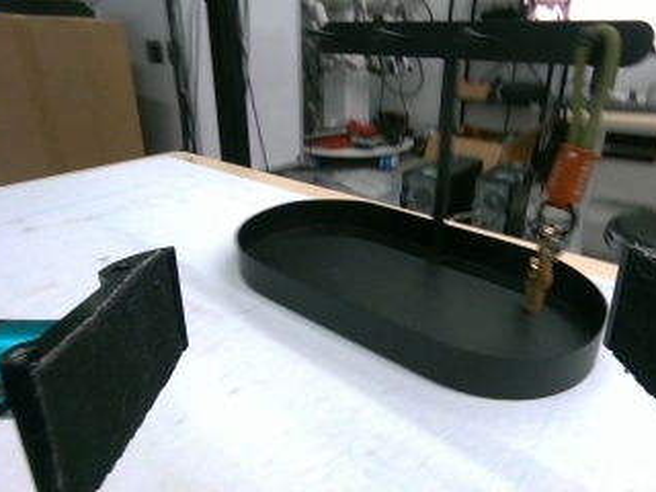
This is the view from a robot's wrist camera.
Of the two, the spot at [312, 329] and the spot at [253, 404], which is closest to the camera?
A: the spot at [312, 329]
B: the spot at [253, 404]
B: the spot at [253, 404]
Is it the spot at [337, 121] or the spot at [466, 136] that's farther from the camera?
A: the spot at [337, 121]
B: the spot at [466, 136]
A: the spot at [337, 121]
Estimate how far from the lens the spot at [464, 134] is.
A: 68.8cm
B: 262.0cm
C: 134.3cm
B: 262.0cm
What is the distance between the camera and the spot at [398, 247]?
A: 41.7cm
B: 75.4cm
C: 23.1cm
A: 41.7cm
In this picture, how far from the camera is the spot at [9, 290]?
A: 16.6cm
B: 35.7cm
B: 35.7cm
What is the direct line distance between the spot at [464, 134] and the spot at [337, 121]?
A: 88.1cm
B: 188.2cm
A: 88.1cm
